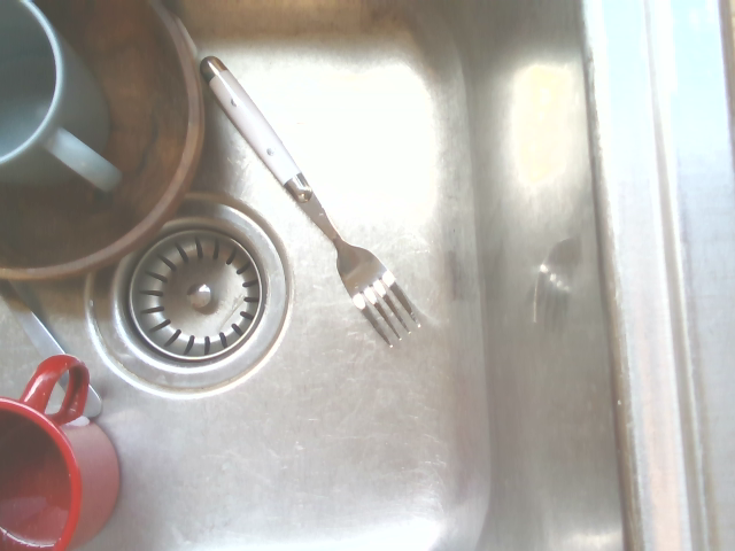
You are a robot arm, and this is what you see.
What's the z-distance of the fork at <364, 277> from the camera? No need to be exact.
405 mm
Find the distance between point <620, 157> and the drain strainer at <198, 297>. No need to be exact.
268 mm
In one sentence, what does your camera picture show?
It shows the inside of a metal sink holding a fork, two mugs and a round brown dish.
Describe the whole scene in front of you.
I'm looking down into a stainless steel sink with a round drain strainer. A fork with a white handle lies in the basin, and a red mug sits at the lower left with a metal utensil partly hidden behind it. At the upper left, a pale grey-blue mug rests in a brown bowl-like dish.
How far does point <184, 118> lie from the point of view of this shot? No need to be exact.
391 mm
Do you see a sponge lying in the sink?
No, there is no sponge in view.
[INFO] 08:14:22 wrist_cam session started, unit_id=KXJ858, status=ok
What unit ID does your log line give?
KXJ858
